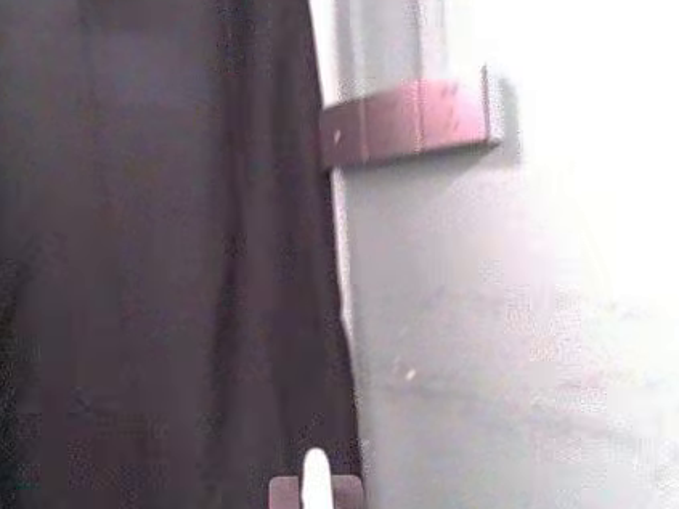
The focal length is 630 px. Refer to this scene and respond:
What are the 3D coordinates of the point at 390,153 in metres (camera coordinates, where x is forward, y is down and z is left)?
(0.834, -0.131, -0.065)

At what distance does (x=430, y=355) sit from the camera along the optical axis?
862mm

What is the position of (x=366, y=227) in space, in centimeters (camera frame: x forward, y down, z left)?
(92.0, -3.9, -3.8)

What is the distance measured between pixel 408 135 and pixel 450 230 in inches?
5.19

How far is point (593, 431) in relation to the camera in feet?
2.38

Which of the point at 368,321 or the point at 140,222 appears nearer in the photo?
the point at 140,222

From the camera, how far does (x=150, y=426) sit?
2.794 feet

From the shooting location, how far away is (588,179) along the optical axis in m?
0.71

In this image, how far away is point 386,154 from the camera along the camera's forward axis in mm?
838

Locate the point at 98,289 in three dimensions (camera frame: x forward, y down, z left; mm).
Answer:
(803, 47, 316)

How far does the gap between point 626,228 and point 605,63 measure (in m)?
0.17

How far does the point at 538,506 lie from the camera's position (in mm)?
774

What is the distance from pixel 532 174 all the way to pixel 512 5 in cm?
19.5

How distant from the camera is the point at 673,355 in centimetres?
66.9

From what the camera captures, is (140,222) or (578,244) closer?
(578,244)

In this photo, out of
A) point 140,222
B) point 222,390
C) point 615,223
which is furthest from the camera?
point 222,390

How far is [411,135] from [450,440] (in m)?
0.40

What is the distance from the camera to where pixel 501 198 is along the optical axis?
0.78m

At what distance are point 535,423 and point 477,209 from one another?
26.3 centimetres

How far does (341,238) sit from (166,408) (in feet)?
1.15

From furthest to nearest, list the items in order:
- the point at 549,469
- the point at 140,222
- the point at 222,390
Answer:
the point at 222,390 > the point at 140,222 > the point at 549,469

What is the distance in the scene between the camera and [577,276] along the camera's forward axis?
2.383 ft

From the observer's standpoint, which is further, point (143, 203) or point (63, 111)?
point (143, 203)
